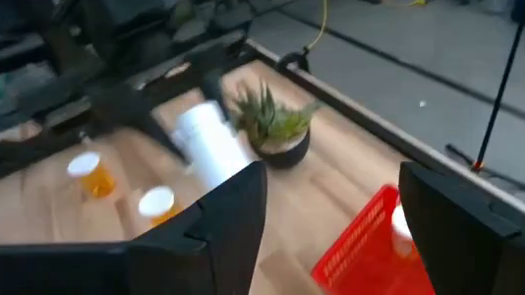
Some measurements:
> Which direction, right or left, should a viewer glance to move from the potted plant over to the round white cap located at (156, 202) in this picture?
left
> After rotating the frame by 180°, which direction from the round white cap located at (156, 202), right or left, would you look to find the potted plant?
left
